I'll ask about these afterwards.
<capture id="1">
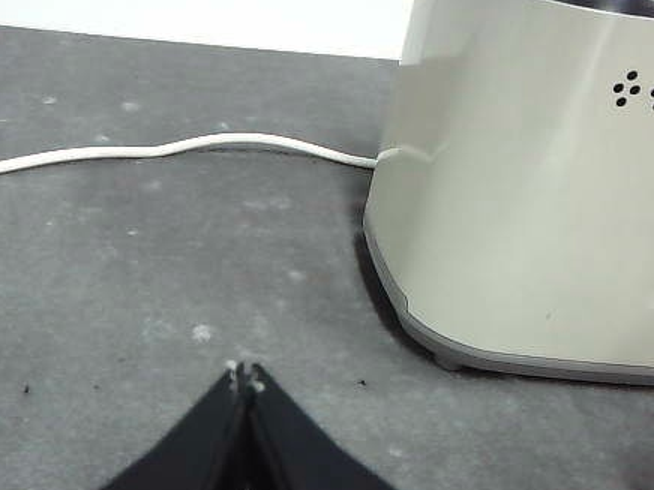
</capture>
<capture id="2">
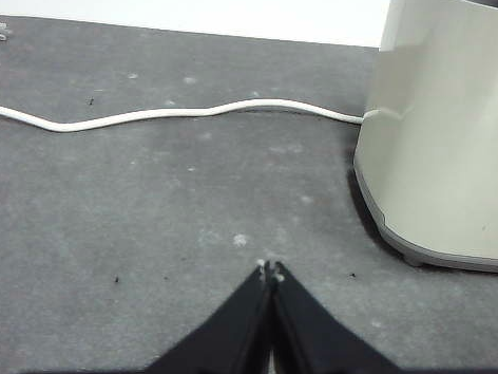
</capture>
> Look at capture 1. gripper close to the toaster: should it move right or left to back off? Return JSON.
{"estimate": "left"}
